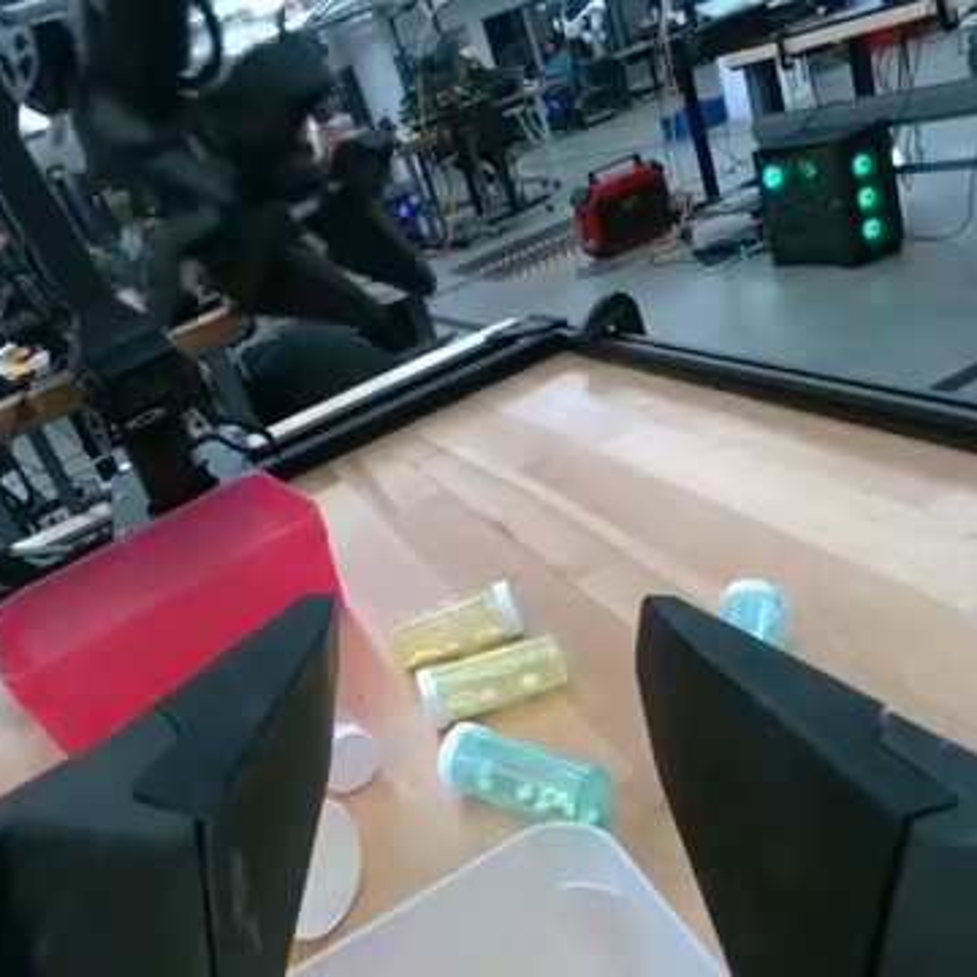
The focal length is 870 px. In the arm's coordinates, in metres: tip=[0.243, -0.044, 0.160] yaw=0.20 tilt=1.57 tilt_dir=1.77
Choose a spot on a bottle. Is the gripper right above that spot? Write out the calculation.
Bottle: at (533, 782)
Spot straight below the gripper: below the image
Gap right in the image ≈ -0.024 m
Gap up in the image ≈ 0.153 m
Image right, in the arm's axes = (cos(yaw), sin(yaw)) = (cos(0.20), sin(0.20)) = (0.980, 0.199)
Image up, in the arm's axes = (-sin(yaw), cos(yaw)) = (-0.199, 0.980)
Move = gap right * image right + gap up * image up = -0.024 * (0.980, 0.199) + 0.153 * (-0.199, 0.980) = (-0.054, 0.145) m
New position = tip + move = (0.243, -0.044) + (-0.054, 0.145) = (0.189, 0.101) m
Length of the move = sqrt((-0.054)^2 + 0.145^2) = 0.155 m
Lined up (within 0.02 m)? 0.155 >= 0.02, so no
